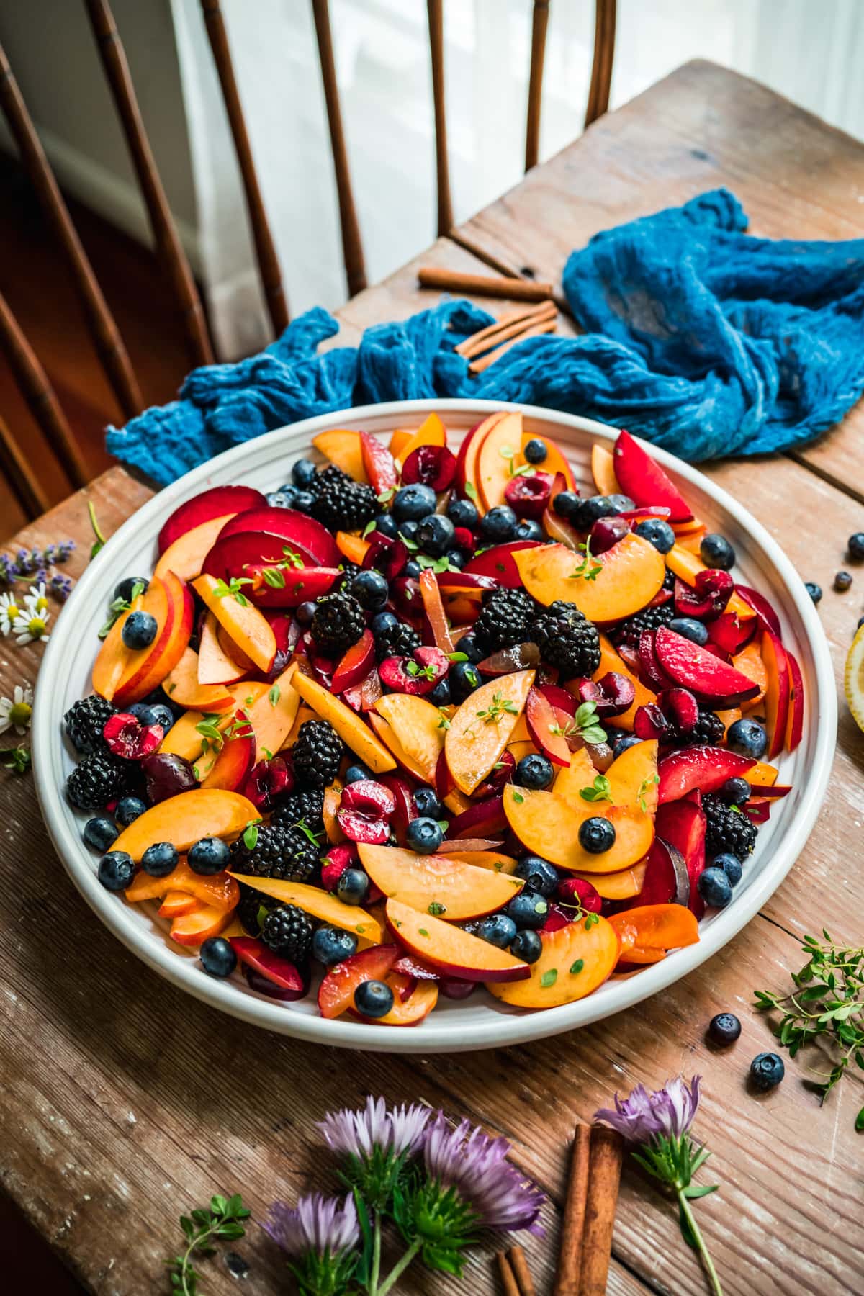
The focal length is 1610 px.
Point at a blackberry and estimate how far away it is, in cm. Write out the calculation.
Pixel: (276, 855)
Opposite edges: (231, 853), (317, 855)
Apparent size = sqrt((317 - 231)^2 + (855 - 853)^2) = 86 px
Real size: about 3.4 cm
Distance = focal length * real size / apparent size = 1610 * 3.4 / 86 = 63.7 cm
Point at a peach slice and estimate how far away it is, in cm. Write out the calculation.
Pixel: (438, 883)
Opposite edges: (361, 862), (512, 898)
Apparent size = sqrt((512 - 361)^2 + (898 - 862)^2) = 155 px
Real size: about 6.1 cm
Distance = focal length * real size / apparent size = 1610 * 6.1 / 155 = 63.4 cm
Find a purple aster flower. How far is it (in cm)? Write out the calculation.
Pixel: (482, 1176)
Opposite edges: (429, 1127), (541, 1231)
Apparent size = sqrt((541 - 429)^2 + (1231 - 1127)^2) = 153 px
Real size: about 5.6 cm
Distance = focal length * real size / apparent size = 1610 * 5.6 / 153 = 58.9 cm
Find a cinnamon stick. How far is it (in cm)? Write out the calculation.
Pixel: (483, 284)
Opposite edges: (417, 275), (551, 293)
Apparent size = sqrt((551 - 417)^2 + (293 - 275)^2) = 135 px
Real size: about 7.4 cm
Distance = focal length * real size / apparent size = 1610 * 7.4 / 135 = 88.3 cm
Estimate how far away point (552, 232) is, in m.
0.92
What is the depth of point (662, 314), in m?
0.86
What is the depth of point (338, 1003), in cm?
61.1
